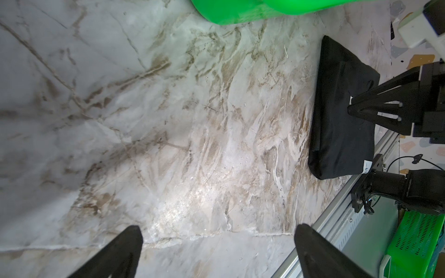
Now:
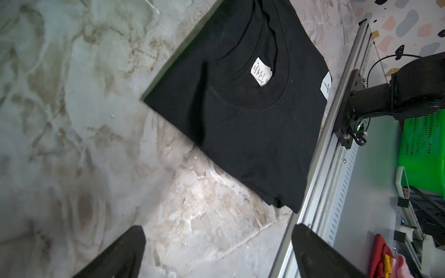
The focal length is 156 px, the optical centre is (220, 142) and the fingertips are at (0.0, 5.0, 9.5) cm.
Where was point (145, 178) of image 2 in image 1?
[243, 152]
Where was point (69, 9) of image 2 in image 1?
[252, 37]
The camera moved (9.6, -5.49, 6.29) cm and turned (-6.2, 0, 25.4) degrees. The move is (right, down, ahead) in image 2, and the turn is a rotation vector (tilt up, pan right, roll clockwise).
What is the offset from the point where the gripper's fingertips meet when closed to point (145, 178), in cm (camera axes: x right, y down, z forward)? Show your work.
Match in image 1: (243, 152)
Lens distortion: small
With the camera's turn undone = (243, 152) rotated by (6.2, 0, -25.4) degrees = (241, 125)
Shift in x = 241 - 145 = 96 px
Pixels from centre = 241 - 220 = 21 px
Depth = (focal length * move right - pixels from centre * move ahead) / shift = (156 * 9.6 - 21 * 6.29) / 96 = (1497.6 - 132.09) / 96 = 1365.51 / 96 = 14.2 cm
Right of the camera ≈ -6.9 cm
Down from the camera ≈ 3.0 cm
From the fingertips = (right, down, depth) - fingertips = (-6.9, 3.0, 14.2) - (0.0, 5.0, 9.5) = (-6.9, -2.0, 4.7) cm
Would closing now pinch that exact spot? no
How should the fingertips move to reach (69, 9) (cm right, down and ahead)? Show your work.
Match in image 1: (252, 37)
Lens distortion: small
With the camera's turn undone = (252, 37) rotated by (6.2, 0, -25.4) degrees = (199, 7)
Shift in x = 199 - 69 = 130 px
Pixels from centre = 199 - 220 = -21 px
Depth = (focal length * move right - pixels from centre * move ahead) / shift = (156 * 9.6 - (-21) * 6.29) / 130 = (1497.6 - (-132.09)) / 130 = 1629.69 / 130 = 12.5 cm
Right of the camera ≈ -12.1 cm
Down from the camera ≈ -10.0 cm
From the fingertips = (right, down, depth) - fingertips = (-12.1, -10.0, 12.5) - (0.0, 5.0, 9.5) = (-12.1, -15.0, 3.0) cm
Would closing now pinch that exact spot? no
